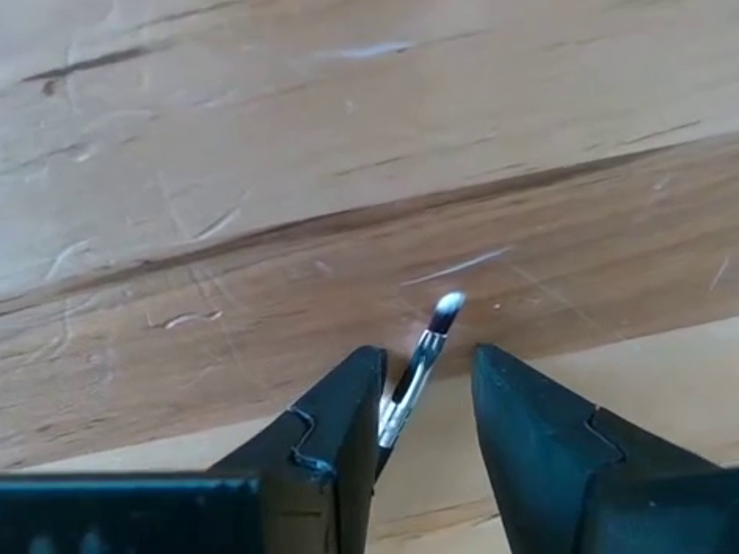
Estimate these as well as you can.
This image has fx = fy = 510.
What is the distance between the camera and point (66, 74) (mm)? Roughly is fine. 70
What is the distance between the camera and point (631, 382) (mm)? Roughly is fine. 108
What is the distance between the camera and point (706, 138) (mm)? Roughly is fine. 86
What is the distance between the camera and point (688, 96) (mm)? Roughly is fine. 83
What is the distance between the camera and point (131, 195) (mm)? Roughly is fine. 77
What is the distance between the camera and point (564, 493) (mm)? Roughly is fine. 64
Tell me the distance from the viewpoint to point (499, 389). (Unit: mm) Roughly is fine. 87
